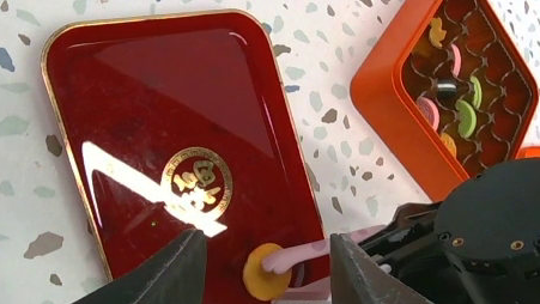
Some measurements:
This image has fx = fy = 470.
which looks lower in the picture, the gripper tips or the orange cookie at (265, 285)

The orange cookie at (265, 285) is lower in the picture.

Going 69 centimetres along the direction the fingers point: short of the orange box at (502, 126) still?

no

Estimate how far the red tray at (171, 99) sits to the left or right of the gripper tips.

It's 7.7 centimetres to the left.

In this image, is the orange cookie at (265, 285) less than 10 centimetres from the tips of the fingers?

no

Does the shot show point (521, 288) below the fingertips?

Yes.

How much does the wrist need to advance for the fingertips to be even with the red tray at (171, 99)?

17.7 centimetres or so.

